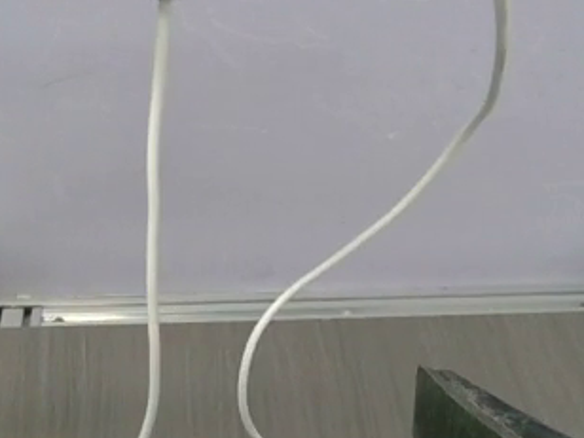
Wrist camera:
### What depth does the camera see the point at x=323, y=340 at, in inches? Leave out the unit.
31.2

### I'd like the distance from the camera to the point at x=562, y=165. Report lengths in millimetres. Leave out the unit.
821

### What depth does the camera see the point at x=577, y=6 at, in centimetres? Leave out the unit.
70.6

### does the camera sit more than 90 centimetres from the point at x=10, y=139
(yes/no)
no

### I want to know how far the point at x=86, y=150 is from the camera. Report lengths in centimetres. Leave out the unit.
73.5

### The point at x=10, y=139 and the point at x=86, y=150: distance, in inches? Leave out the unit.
2.7

